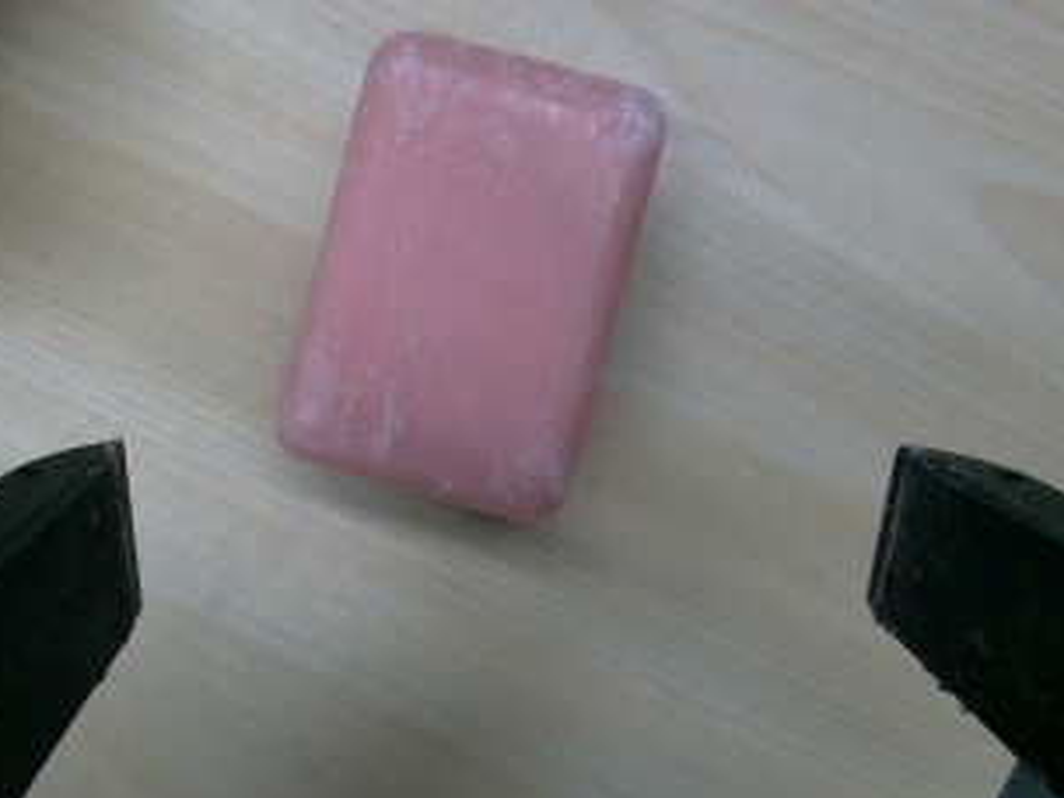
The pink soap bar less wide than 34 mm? nope
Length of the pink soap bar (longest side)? I'd guess 73 mm.
